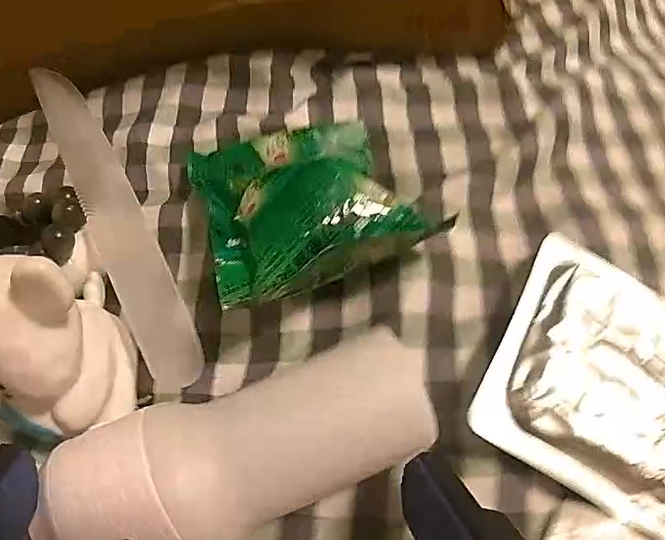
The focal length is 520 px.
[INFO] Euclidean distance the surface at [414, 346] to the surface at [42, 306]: 4.0 inches
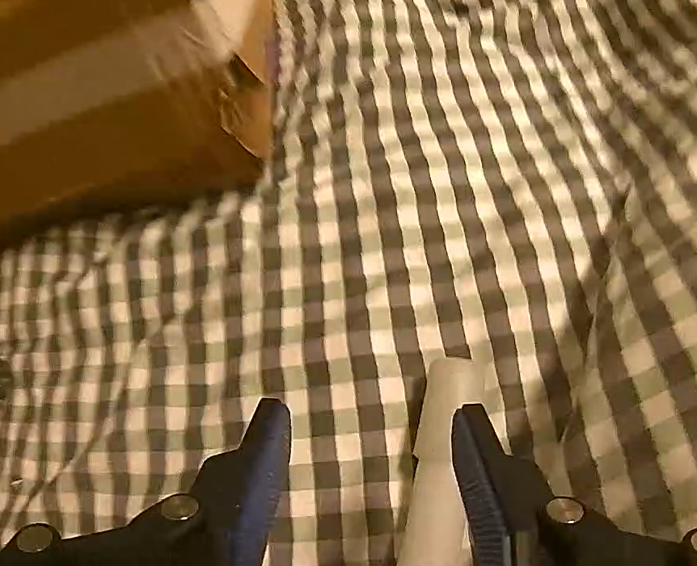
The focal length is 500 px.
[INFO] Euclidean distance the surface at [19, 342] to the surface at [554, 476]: 10.7 inches
